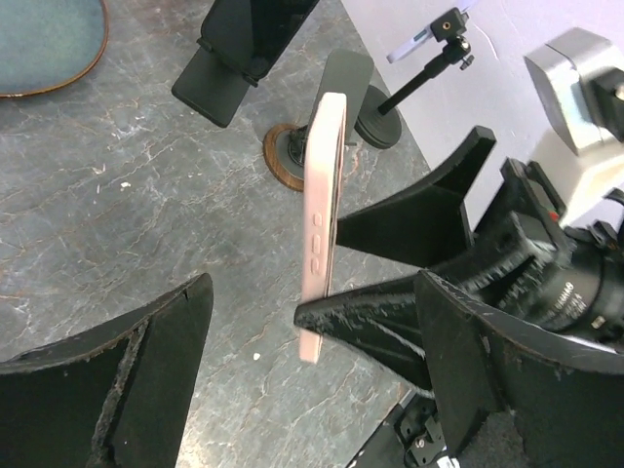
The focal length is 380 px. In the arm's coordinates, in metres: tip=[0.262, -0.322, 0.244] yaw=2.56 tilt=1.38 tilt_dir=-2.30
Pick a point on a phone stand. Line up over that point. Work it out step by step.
Phone stand: at (347, 72)
Where the gripper would land: (151, 355)
Gap right in the picture ≈ 0.112 m
Gap up in the picture ≈ 0.279 m
Picture right, in the arm's axes = (cos(yaw), sin(yaw)) = (cos(2.56), sin(2.56)) = (-0.836, 0.549)
Picture up, in the arm's axes = (-sin(yaw), cos(yaw)) = (-0.549, -0.836)
Move = gap right × picture right + gap up × picture up = 0.112 × (-0.836, 0.549) + 0.279 × (-0.549, -0.836) = (-0.247, -0.172) m
Goal = tip + move = (0.262, -0.322) + (-0.247, -0.172) = (0.015, -0.494) m
Length of the move = √((-0.247)² + (-0.172)²) = 0.301 m
Lined up already (within 0.02 m)? 0.301 ≥ 0.02, so no
